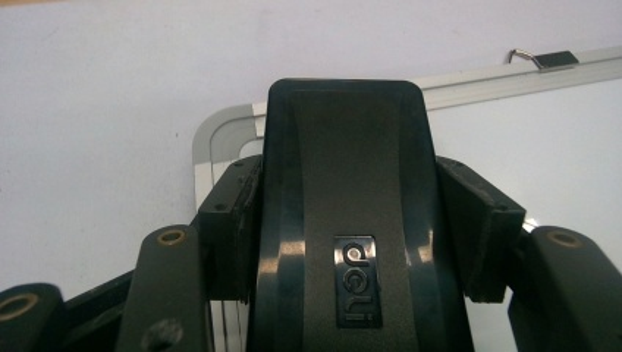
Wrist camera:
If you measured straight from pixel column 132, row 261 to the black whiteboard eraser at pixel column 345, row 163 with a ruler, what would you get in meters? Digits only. 0.086
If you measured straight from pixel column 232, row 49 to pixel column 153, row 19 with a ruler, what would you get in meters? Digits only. 0.054
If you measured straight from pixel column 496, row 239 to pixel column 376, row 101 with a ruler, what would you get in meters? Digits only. 0.048
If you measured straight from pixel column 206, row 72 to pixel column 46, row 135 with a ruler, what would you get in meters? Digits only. 0.076
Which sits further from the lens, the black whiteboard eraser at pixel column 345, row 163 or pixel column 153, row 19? pixel column 153, row 19
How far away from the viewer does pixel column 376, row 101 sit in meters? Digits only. 0.093
